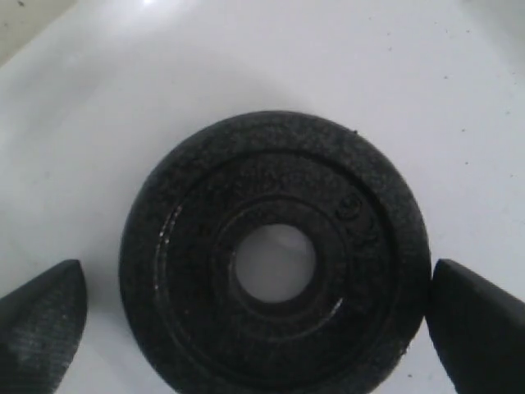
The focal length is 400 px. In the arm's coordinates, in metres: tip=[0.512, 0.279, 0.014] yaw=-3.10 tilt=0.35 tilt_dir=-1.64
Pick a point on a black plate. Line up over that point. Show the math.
Black plate: pixel (188, 246)
Going straight down, the gripper lands at: (257, 278)
Gap right in the picture ≈ -0.020 m
Gap up in the picture ≈ 0.013 m
Picture right, in the arm's axes = (cos(yaw), sin(yaw)) = (cos(-3.10), sin(-3.10)) = (-0.999, -0.042)
Picture up, in the arm's axes = (-sin(yaw), cos(yaw)) = (0.042, -0.999)
Move = gap right × picture right + gap up × picture up = -0.020 × (-0.999, -0.042) + 0.013 × (0.042, -0.999) = (0.021, -0.012) m
Goal = tip + move = (0.512, 0.279) + (0.021, -0.012) = (0.533, 0.267) m
Distance to move = √(0.021² + (-0.012)²) = 0.024 m
Lined up to begin with (within 0.02 m)? 0.024 ≥ 0.02, so no
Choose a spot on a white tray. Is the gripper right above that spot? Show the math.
White tray: pixel (123, 98)
Going straight down, the gripper lands at: (257, 278)
Gap right in the picture ≈ -0.045 m
Gap up in the picture ≈ 0.057 m
Picture right, in the arm's axes = (cos(yaw), sin(yaw)) = (cos(-3.10), sin(-3.10)) = (-0.999, -0.042)
Picture up, in the arm's axes = (-sin(yaw), cos(yaw)) = (0.042, -0.999)
Move = gap right × picture right + gap up × picture up = -0.045 × (-0.999, -0.042) + 0.057 × (0.042, -0.999) = (0.047, -0.055) m
Goal = tip + move = (0.512, 0.279) + (0.047, -0.055) = (0.559, 0.224) m
Distance to move = √(0.047² + (-0.055)²) = 0.072 m
Lined up (within 0.02 m)? 0.072 ≥ 0.02, so no
